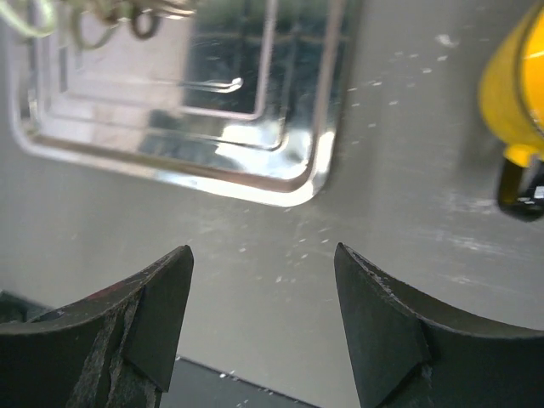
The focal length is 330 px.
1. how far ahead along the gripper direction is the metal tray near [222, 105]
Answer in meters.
0.166 meters along the approach axis.
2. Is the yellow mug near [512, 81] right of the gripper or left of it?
Right for the yellow mug near [512, 81].
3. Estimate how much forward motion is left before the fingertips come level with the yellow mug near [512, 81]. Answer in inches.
Something like 2.3 inches.
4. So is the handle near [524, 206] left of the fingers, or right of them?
Right!
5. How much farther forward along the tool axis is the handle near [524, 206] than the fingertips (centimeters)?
2.5 centimeters.
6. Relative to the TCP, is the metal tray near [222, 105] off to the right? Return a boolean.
false
